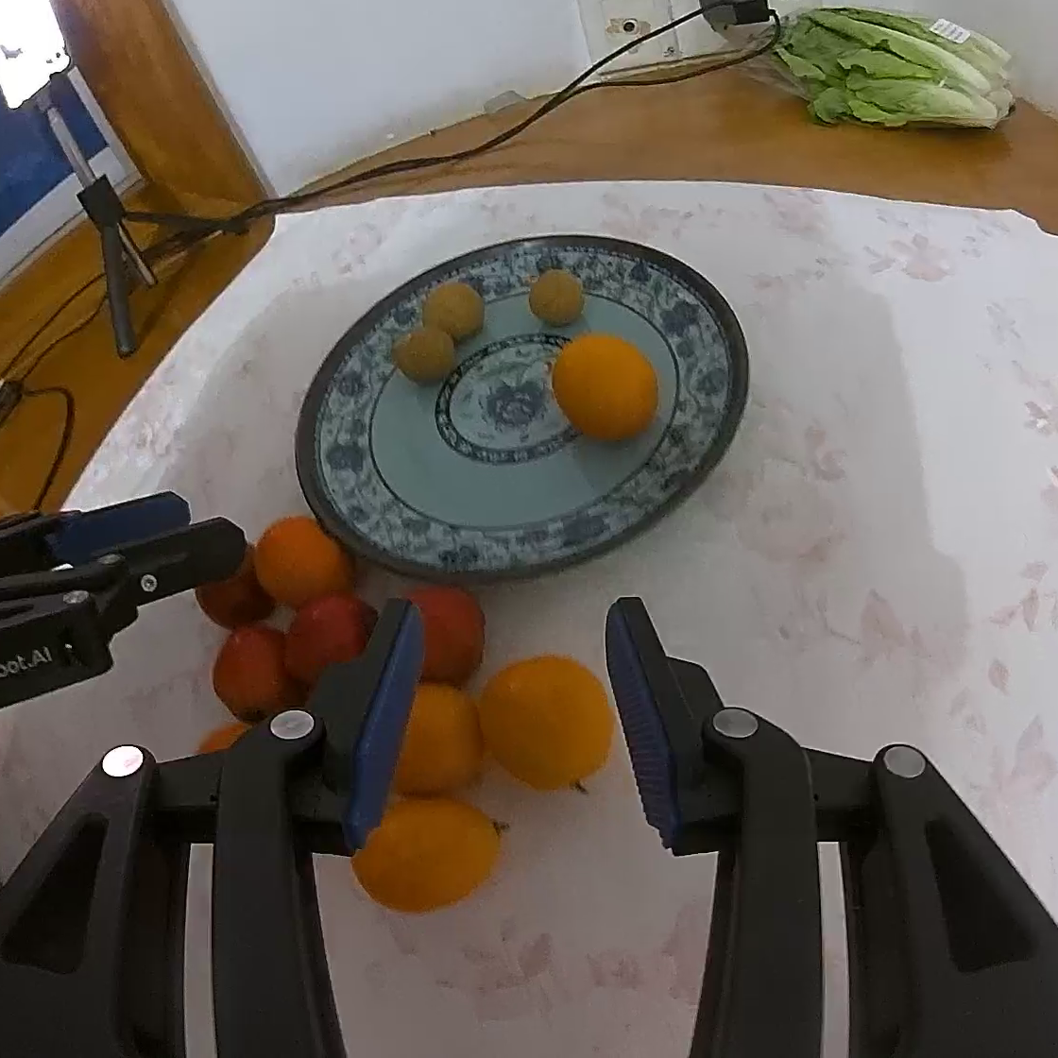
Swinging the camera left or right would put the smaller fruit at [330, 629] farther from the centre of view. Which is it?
right
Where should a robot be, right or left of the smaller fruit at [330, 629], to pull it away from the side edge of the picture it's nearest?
right
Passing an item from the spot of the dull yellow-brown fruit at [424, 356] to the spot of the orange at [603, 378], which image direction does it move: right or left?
right
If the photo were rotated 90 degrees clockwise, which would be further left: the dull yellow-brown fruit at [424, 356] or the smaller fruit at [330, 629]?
the smaller fruit
